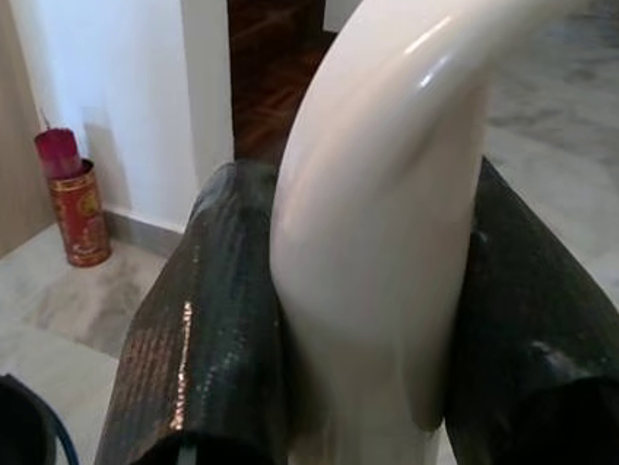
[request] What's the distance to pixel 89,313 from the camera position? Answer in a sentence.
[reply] It's 113.0 cm away.
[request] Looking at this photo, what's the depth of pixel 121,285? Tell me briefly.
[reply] About 119.5 cm from the camera.
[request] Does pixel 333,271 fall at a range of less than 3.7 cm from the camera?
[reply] No
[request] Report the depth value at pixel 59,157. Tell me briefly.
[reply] Estimated at 108.9 cm.
